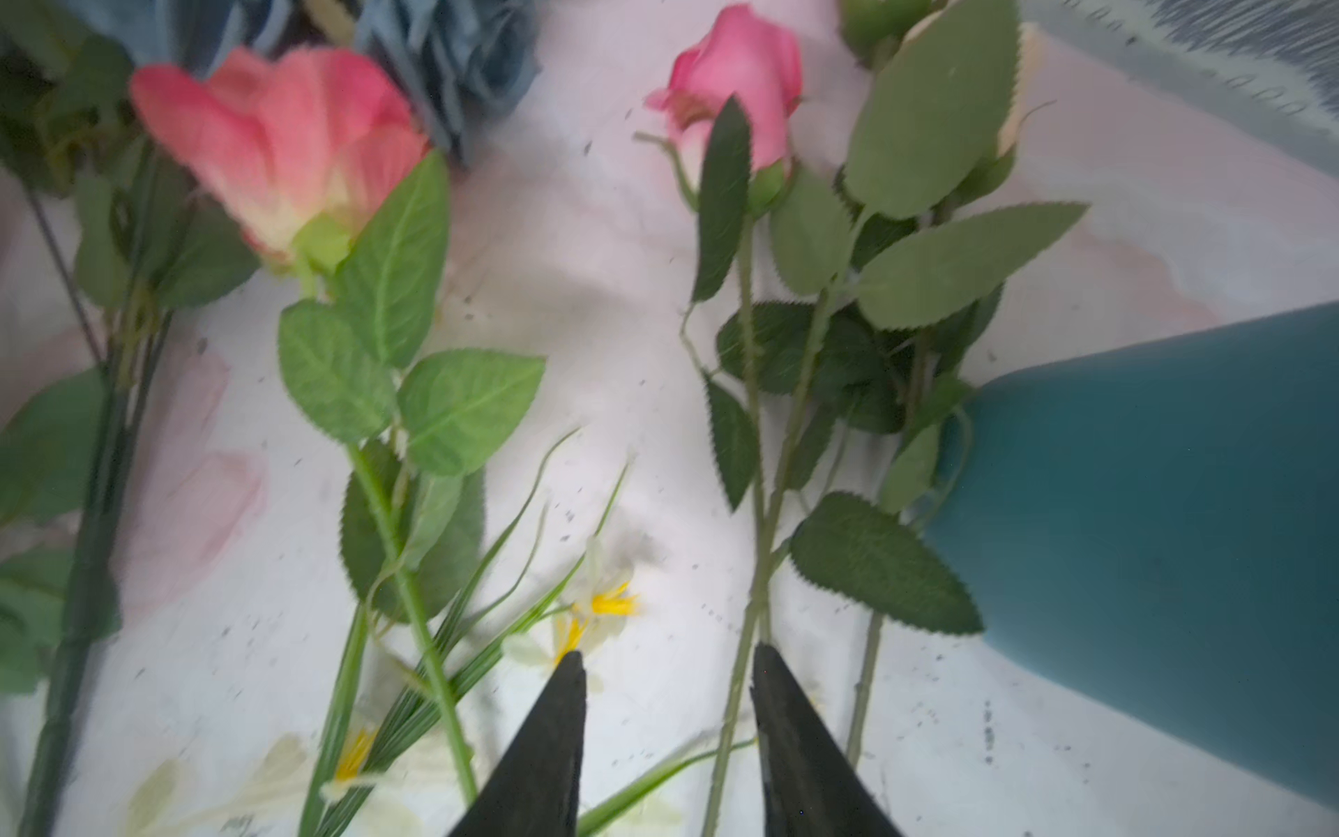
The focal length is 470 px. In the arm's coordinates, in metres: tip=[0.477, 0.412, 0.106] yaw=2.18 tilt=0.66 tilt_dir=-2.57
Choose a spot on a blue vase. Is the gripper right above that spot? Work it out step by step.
Blue vase: at (1160, 507)
Spot straight below the gripper: (659, 602)
Gap right in the image: about 0.096 m
Gap up in the image: about 0.032 m
Image right, in the arm's axes = (cos(yaw), sin(yaw)) = (cos(2.18), sin(2.18)) = (-0.572, 0.820)
Image up, in the arm's axes = (-sin(yaw), cos(yaw)) = (-0.820, -0.572)
Move = gap right * image right + gap up * image up = 0.096 * (-0.572, 0.820) + 0.032 * (-0.820, -0.572) = (-0.081, 0.060) m
Target = tip + move = (0.477, 0.412) + (-0.081, 0.060) = (0.396, 0.472) m
Distance to move = sqrt((-0.081)^2 + 0.060^2) = 0.101 m
Lined up (within 0.02 m)? 0.101 >= 0.02, so no
